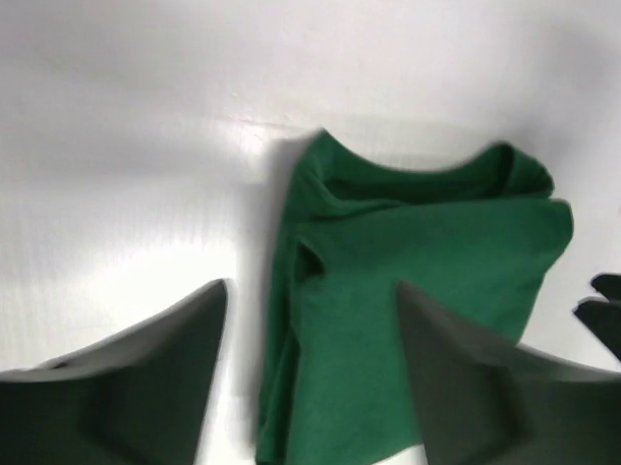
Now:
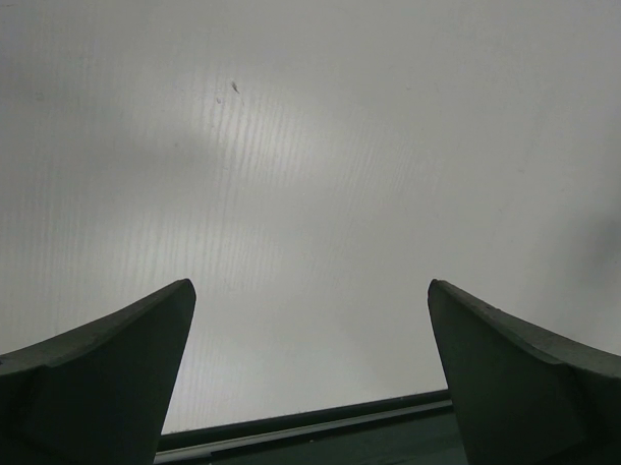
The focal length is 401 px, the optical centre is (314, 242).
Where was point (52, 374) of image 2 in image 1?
on the gripper
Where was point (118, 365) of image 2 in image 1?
on the gripper
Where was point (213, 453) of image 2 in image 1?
out of view
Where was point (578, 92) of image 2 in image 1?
hidden
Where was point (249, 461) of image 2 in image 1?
out of view
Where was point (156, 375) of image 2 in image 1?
on the gripper
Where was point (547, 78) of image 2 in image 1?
hidden
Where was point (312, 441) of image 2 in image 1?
out of view
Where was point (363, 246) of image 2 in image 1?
out of view
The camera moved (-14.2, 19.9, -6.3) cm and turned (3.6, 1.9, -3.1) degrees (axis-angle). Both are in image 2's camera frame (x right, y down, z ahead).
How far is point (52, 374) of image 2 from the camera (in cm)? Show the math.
Same point in image 1: it moves with the camera, so can't triangulate
Estimated depth: about 7.0 cm
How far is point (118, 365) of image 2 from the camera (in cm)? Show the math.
Same point in image 1: it moves with the camera, so can't triangulate
Estimated depth: about 9.3 cm
